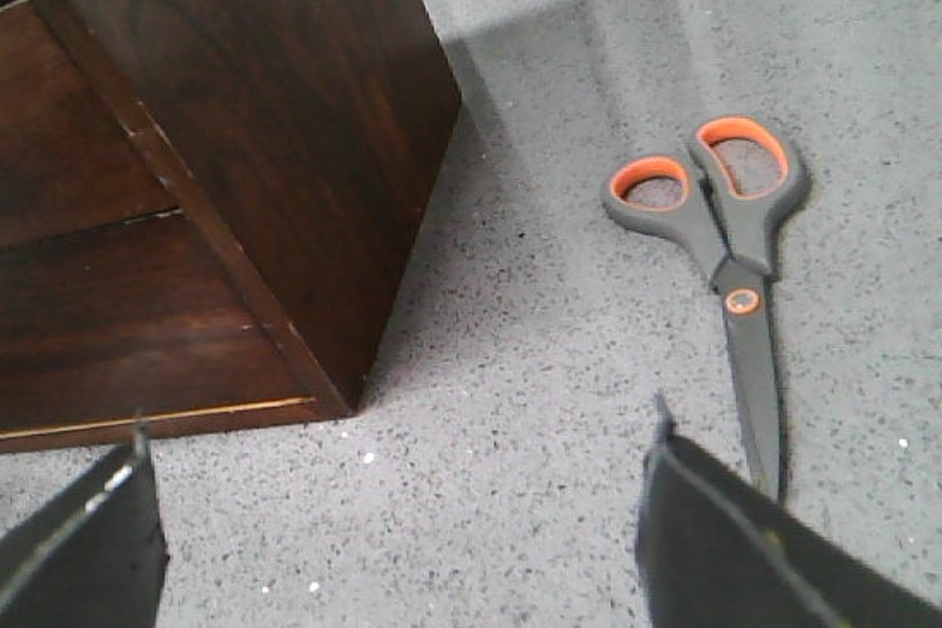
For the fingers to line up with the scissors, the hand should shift 13.0 centimetres to the right.
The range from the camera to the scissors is 32.9 centimetres.
